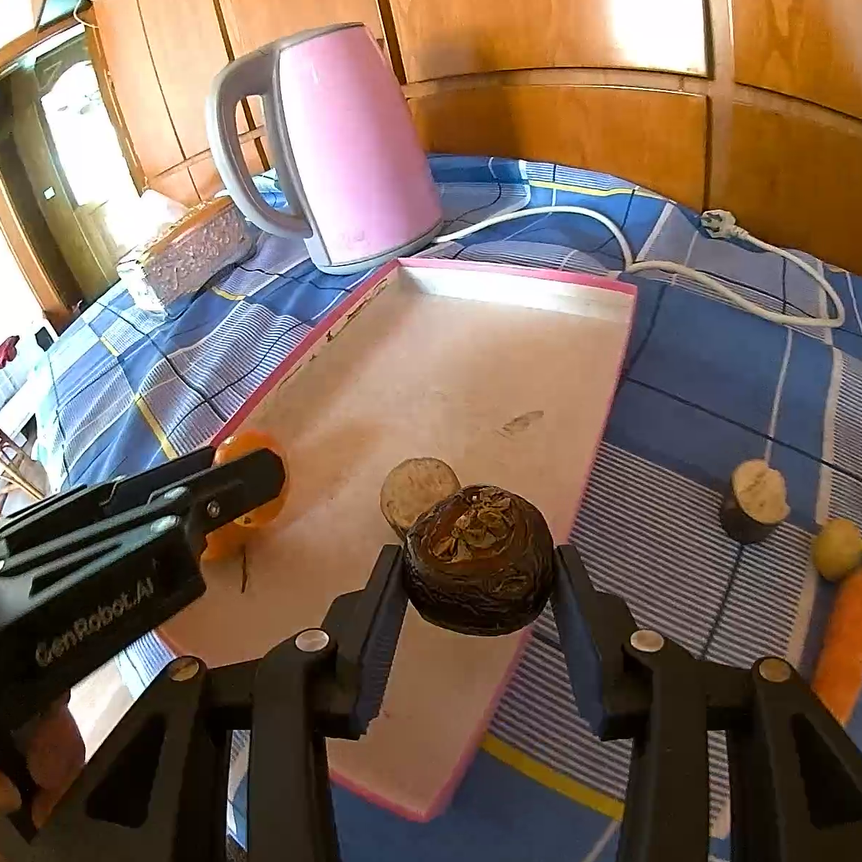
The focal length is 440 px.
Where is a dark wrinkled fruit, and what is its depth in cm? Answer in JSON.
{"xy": [477, 570], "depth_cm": 10.5}
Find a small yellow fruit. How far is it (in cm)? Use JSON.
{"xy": [837, 547], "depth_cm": 14.6}
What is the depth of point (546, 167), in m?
0.419
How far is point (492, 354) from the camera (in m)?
0.274
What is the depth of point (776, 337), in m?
0.243
